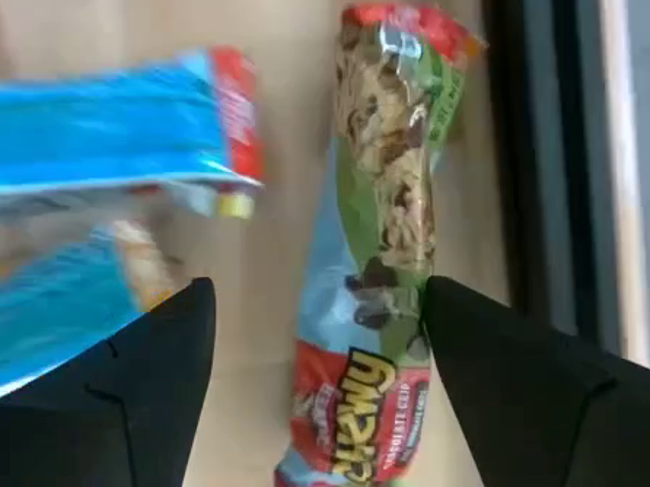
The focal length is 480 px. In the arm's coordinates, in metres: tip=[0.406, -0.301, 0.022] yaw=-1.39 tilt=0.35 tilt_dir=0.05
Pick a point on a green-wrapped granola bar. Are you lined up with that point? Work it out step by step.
Green-wrapped granola bar: at (385, 225)
Spot straight below the gripper: (330, 299)
Error right in the picture ≈ 0.011 m
Error up in the picture ≈ 0.017 m
Picture right, in the arm's axes = (cos(yaw), sin(yaw)) = (cos(-1.39), sin(-1.39)) = (0.180, -0.984)
Picture up, in the arm's axes = (-sin(yaw), cos(yaw)) = (0.984, 0.180)
Move = error right · picture right + error up · picture up = 0.011 · (0.180, -0.984) + 0.017 · (0.984, 0.180) = (0.019, -0.008) m
Goal = tip + move = (0.406, -0.301) + (0.019, -0.008) = (0.425, -0.309) m
Distance to move = √(0.019² + (-0.008)²) = 0.021 m
Lined up (within 0.02 m)? 0.021 ≥ 0.02, so no
